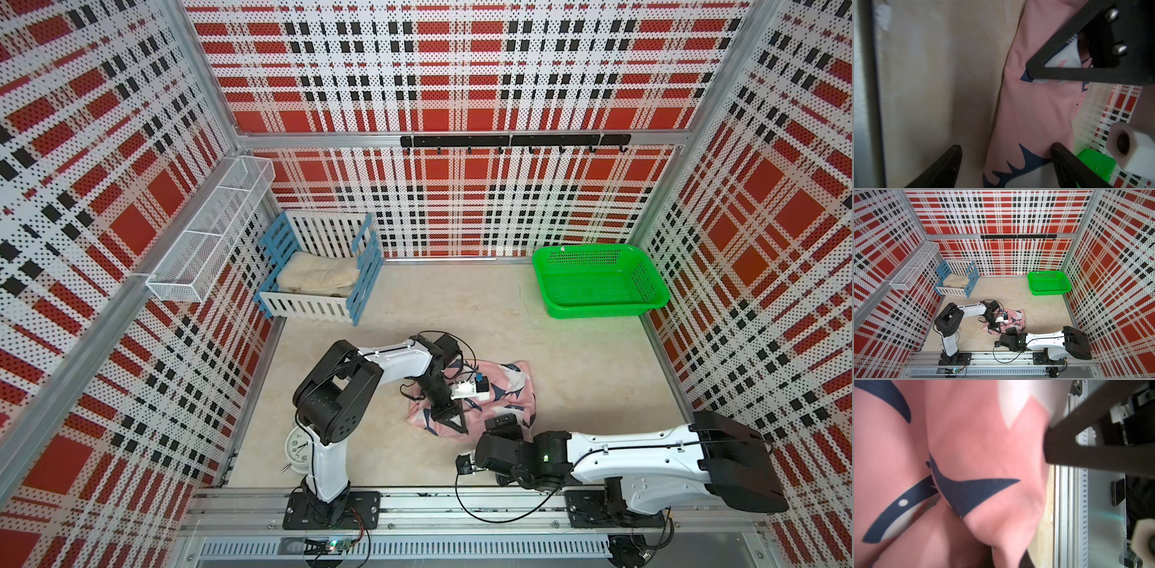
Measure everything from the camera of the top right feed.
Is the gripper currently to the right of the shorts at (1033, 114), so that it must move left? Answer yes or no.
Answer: No
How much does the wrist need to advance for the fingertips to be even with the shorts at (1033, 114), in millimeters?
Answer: 20 mm from the fingertips.
